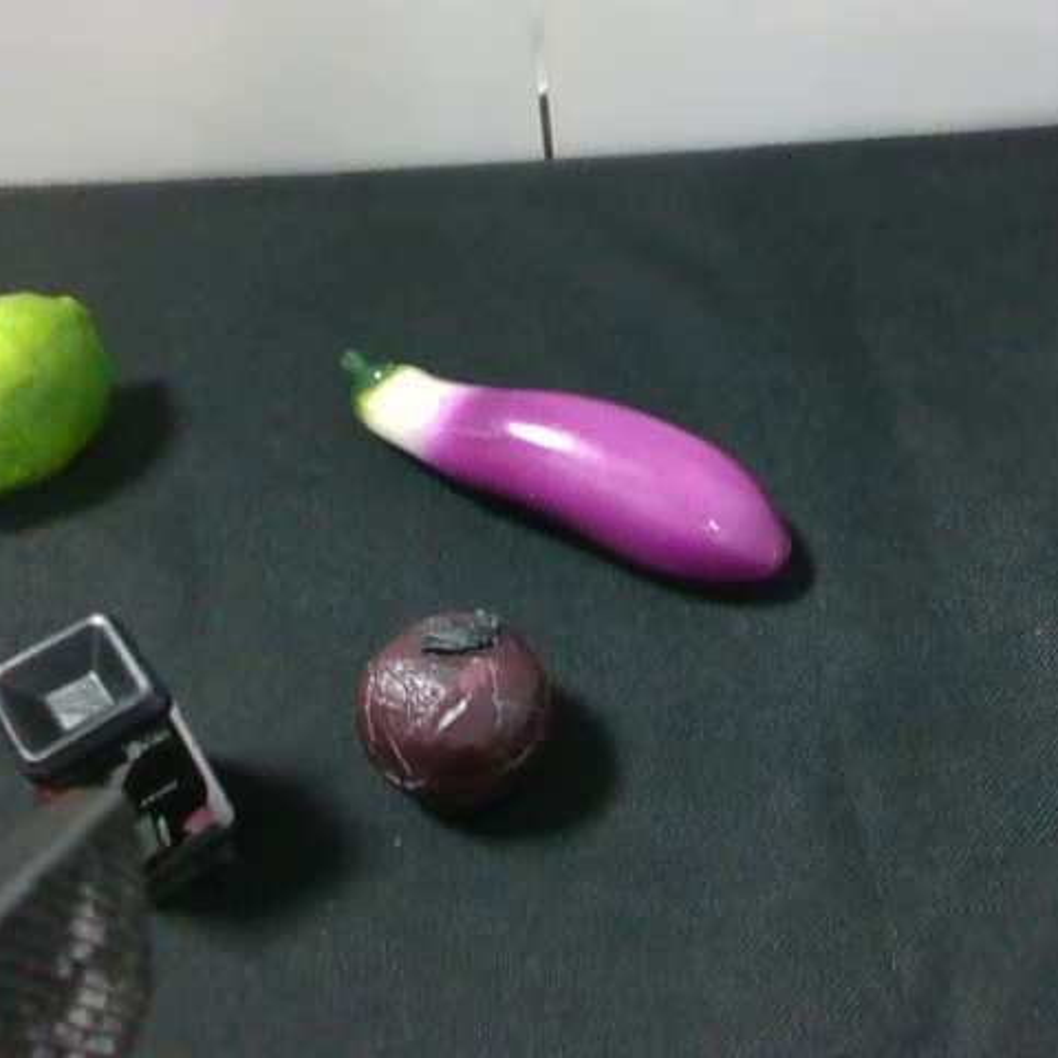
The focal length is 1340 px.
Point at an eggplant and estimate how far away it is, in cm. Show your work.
Location: (602, 468)
Opposite edges: (540, 513), (593, 397)
Apparent size = sqrt((593 - 540)**2 + (513 - 397)**2) = 128 px
True size ~ 4.6 cm
Depth = focal length * true size / apparent size = 1340 * 4.6 / 128 = 48.2 cm
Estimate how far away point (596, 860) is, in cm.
40.6
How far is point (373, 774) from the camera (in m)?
0.43
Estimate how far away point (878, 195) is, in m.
0.63
